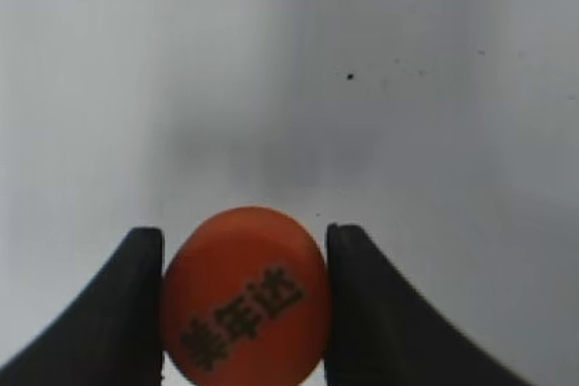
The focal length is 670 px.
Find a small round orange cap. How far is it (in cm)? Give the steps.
Position in the image: (245, 304)
Edges: (161, 304), (330, 304)
Apparent span = 330 − 161 = 169 px
Real span ≈ 2.7 cm
Depth = focal length × real span / apparent span = 670 × 2.7 / 169 = 10.7 cm
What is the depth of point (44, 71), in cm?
14.5
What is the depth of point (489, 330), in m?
0.142
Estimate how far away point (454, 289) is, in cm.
14.1
